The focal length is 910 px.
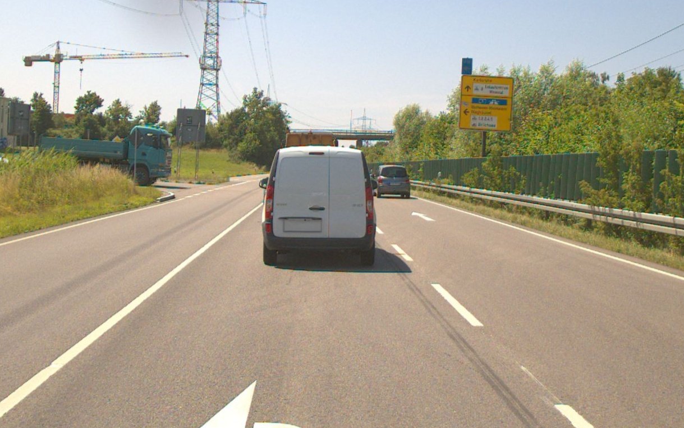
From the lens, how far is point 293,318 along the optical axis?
9375 millimetres

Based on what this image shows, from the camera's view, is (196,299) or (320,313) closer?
(320,313)

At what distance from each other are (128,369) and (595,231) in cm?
1659

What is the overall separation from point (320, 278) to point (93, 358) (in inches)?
213

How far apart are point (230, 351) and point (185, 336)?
2.61ft

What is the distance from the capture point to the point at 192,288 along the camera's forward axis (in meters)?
11.3

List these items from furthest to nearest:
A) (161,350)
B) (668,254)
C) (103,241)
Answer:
1. (103,241)
2. (668,254)
3. (161,350)

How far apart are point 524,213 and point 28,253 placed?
56.6 ft

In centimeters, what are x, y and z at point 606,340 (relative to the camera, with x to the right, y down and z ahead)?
(239, 109, 830)

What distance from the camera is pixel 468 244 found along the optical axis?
1845 centimetres

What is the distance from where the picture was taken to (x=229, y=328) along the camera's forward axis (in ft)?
28.3

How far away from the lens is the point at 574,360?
24.1 feet

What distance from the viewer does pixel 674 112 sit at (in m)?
24.0

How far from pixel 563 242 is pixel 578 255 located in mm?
2868

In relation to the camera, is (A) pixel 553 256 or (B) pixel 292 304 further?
(A) pixel 553 256

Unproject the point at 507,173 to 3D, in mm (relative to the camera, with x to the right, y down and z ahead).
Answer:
(5726, -1322, 31379)

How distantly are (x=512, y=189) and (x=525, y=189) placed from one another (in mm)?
1725

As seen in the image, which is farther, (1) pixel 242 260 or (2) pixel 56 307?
(1) pixel 242 260

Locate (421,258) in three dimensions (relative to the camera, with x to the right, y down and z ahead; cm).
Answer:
(134, 71, 1546)

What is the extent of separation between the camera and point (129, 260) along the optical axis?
571 inches

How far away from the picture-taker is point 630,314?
9743 mm

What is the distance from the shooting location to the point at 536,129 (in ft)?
130

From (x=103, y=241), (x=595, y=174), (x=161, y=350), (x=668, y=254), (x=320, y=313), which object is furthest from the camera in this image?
(x=595, y=174)
